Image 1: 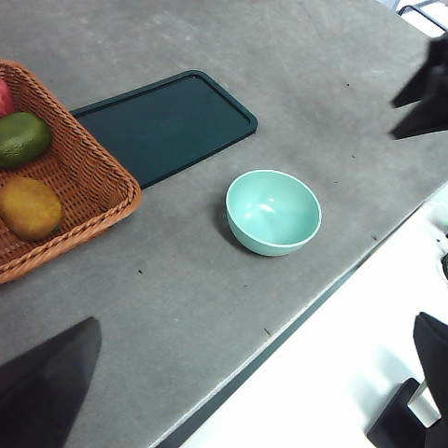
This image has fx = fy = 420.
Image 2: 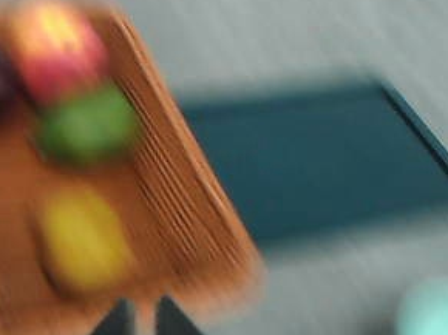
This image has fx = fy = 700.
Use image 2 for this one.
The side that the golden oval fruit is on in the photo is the left.
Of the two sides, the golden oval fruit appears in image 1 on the left.
